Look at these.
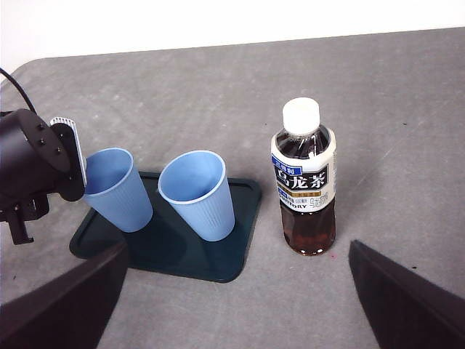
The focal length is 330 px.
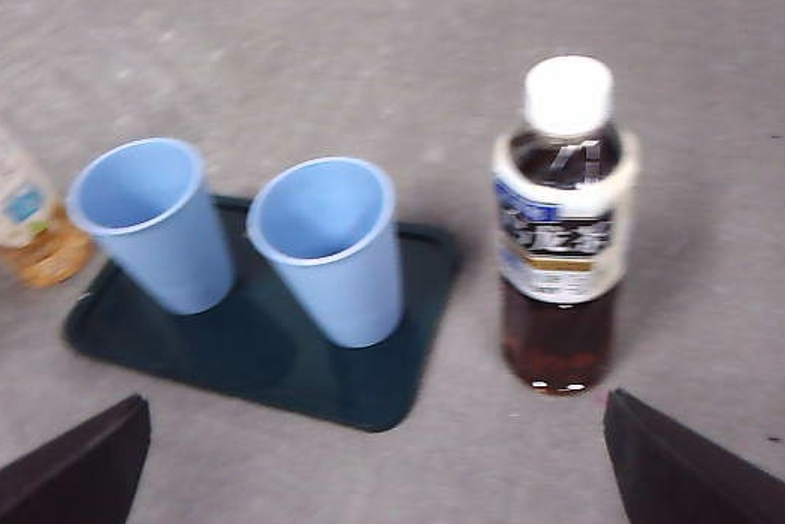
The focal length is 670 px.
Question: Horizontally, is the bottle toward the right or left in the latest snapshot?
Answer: Right.

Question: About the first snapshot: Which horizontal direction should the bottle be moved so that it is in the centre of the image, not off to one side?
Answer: Left.

